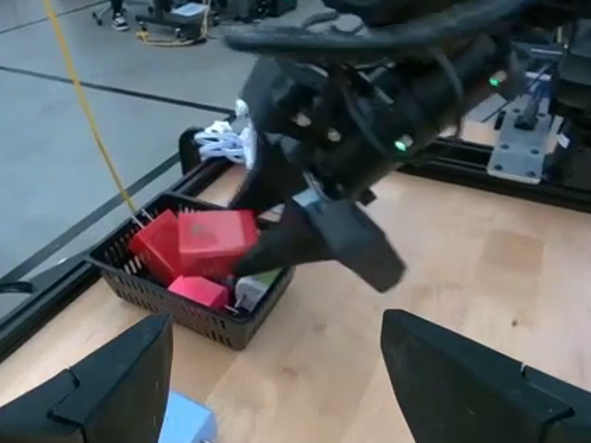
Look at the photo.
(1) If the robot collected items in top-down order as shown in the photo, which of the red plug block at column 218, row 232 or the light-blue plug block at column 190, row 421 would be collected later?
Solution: the light-blue plug block
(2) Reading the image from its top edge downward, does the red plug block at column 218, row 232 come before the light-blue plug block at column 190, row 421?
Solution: yes
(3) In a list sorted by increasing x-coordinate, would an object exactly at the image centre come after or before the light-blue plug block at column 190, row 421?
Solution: after
